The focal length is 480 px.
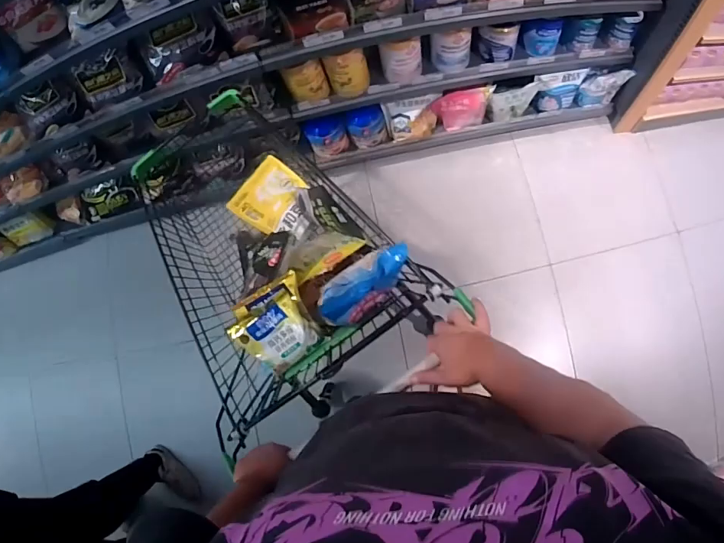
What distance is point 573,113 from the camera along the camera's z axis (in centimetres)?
165.6

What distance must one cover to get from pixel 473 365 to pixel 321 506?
1.344 feet

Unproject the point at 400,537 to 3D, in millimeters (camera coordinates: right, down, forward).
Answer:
(27, 175, 276)

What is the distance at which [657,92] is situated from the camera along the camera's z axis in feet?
4.612

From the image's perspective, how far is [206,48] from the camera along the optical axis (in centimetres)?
108.4

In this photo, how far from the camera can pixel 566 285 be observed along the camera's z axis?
5.420 ft

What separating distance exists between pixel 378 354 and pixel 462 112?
0.911 meters

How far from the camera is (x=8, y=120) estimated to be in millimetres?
1089

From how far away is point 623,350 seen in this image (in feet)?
5.308

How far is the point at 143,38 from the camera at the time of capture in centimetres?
101.2

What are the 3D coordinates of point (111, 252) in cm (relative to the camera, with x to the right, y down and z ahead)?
(-105.6, -7.5, 180.2)

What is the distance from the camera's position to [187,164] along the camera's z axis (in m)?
1.675

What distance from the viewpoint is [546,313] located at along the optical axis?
166.7cm

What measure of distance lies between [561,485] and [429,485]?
0.098 m

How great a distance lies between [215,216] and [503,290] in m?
1.045

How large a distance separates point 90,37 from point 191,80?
12.75 inches

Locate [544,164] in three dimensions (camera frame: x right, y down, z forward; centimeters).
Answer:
(71.6, -41.0, 172.2)
